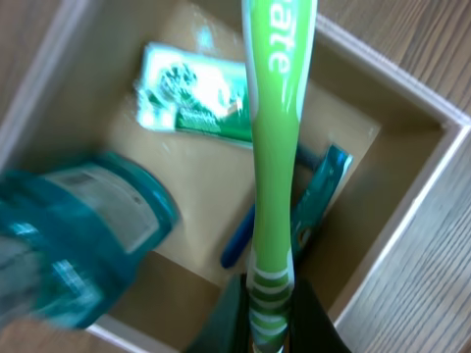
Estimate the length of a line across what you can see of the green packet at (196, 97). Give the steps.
Real size ~ 5.0 cm
Endpoints: (191, 131), (203, 56)
Size in pixels = sqrt((203 - 191)**2 + (131 - 56)**2) = 76 px
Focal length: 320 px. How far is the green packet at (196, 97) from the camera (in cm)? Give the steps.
Depth = focal length * real size / size in pixels = 320 * 5.0 / 76 = 21.1 cm
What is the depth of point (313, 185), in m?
0.236
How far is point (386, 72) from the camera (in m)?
0.146
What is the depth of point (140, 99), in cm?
21.6
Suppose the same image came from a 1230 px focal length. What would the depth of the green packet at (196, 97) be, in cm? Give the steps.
Depth = focal length * real size / size in pixels = 1230 * 5.0 / 76 = 80.9 cm
